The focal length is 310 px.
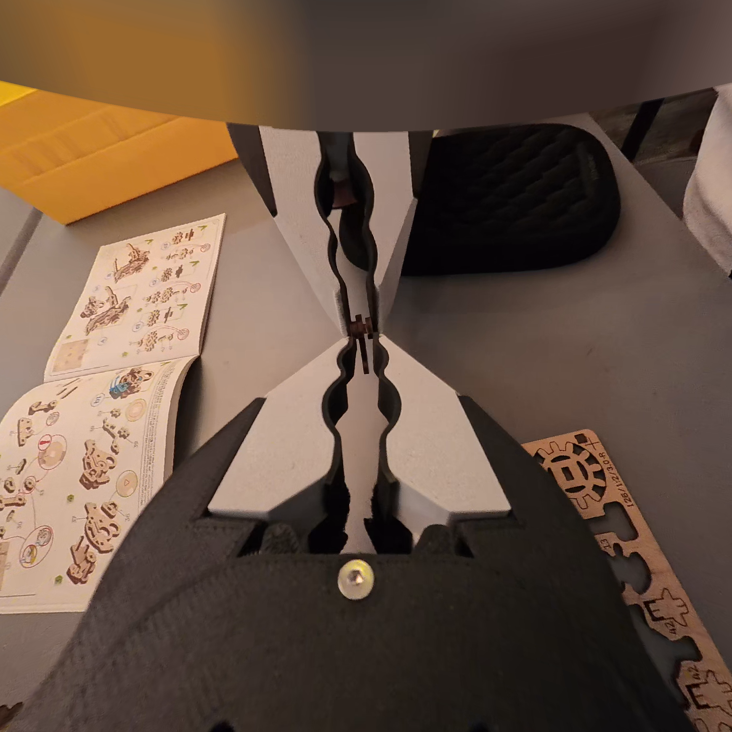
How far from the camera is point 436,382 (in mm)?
102

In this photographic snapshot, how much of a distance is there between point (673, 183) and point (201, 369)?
0.49 m

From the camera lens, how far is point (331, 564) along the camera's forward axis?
0.05 m

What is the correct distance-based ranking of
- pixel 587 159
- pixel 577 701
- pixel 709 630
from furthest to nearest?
pixel 587 159
pixel 709 630
pixel 577 701

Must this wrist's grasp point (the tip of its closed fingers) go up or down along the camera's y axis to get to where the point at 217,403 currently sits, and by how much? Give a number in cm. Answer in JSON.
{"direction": "down", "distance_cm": 3.9}

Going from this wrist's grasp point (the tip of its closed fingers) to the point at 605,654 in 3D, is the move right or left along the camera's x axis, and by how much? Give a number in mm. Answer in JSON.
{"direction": "right", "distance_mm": 36}

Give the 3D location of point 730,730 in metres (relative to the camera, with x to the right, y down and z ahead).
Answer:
(0.123, 0.123, 0.104)

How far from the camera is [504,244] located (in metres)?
0.19

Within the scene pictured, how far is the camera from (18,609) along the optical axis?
0.17 meters

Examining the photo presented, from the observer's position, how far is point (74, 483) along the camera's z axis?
19.0cm

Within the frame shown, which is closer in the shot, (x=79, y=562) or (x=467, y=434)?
(x=467, y=434)

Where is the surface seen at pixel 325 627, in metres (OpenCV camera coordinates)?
(-0.006, 0.038, 0.045)

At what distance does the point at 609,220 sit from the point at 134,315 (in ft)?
1.15

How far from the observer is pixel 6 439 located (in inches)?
8.32

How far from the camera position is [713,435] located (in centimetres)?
14.1

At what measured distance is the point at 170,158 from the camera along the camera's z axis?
1.031 feet

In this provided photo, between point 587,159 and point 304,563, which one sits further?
point 587,159

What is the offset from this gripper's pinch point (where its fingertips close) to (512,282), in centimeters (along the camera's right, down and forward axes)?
(9.4, -3.9, 4.4)

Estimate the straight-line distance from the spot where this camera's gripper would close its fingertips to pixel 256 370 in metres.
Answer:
0.10

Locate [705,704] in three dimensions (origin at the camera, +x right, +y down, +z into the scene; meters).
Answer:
(0.118, 0.118, 0.107)

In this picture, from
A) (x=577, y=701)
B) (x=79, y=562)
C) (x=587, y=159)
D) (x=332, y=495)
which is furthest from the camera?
(x=587, y=159)

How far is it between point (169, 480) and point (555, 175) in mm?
261

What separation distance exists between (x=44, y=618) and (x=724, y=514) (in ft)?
1.12

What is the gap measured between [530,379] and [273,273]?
0.20 m

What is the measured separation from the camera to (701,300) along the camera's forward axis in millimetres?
167

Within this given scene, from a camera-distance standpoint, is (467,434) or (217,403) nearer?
(467,434)
